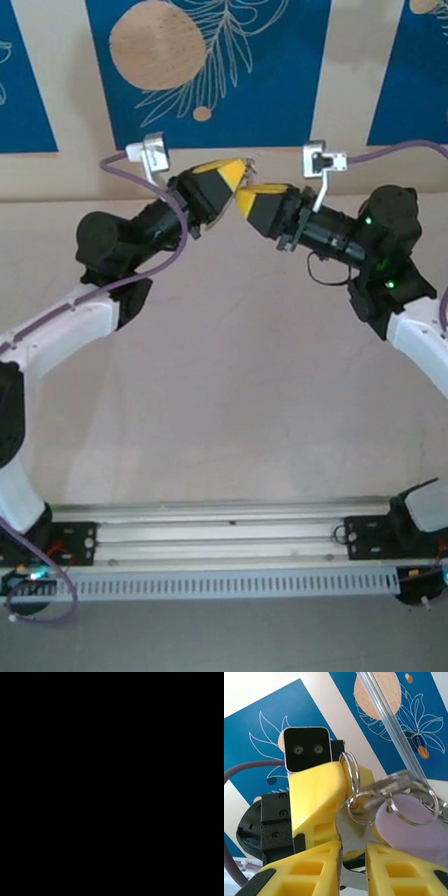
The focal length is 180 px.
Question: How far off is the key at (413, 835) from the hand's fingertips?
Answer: 3.2 cm

